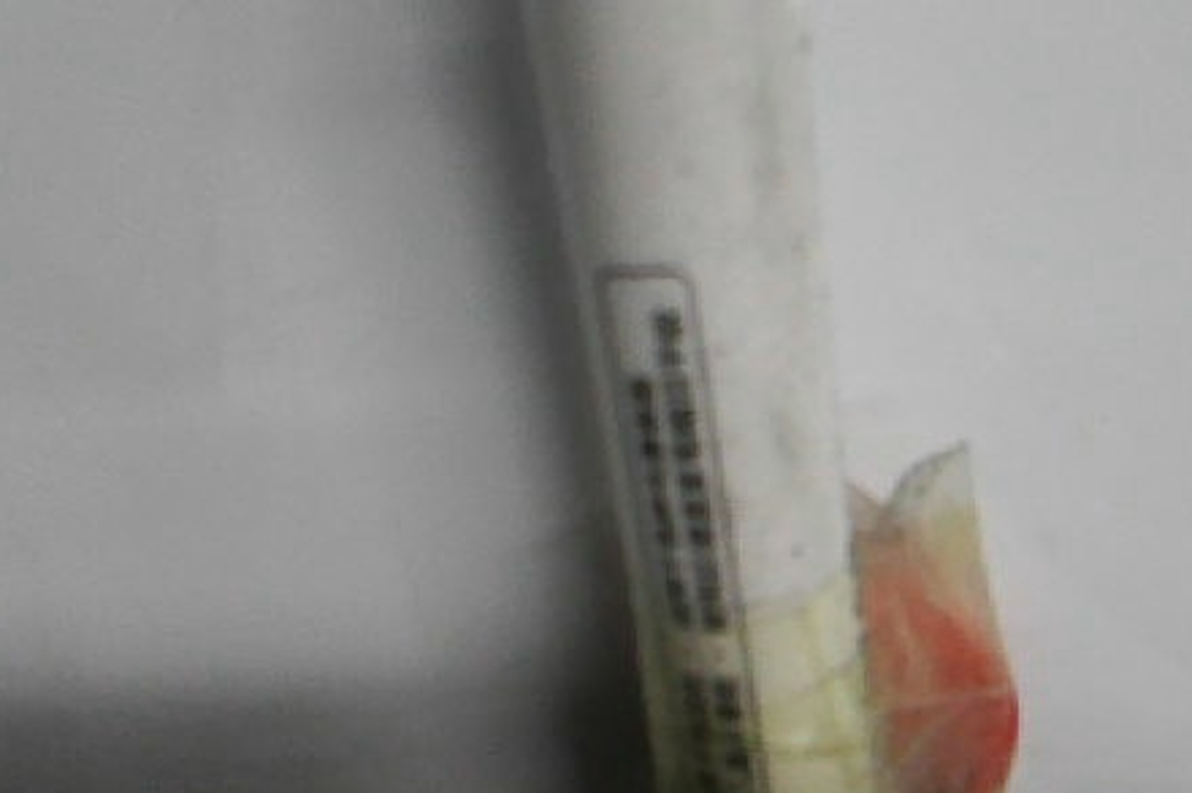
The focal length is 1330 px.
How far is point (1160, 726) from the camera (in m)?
0.119
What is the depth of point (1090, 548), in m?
0.111
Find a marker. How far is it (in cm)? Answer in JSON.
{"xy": [673, 58], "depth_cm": 7.3}
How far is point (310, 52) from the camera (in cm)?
9.0
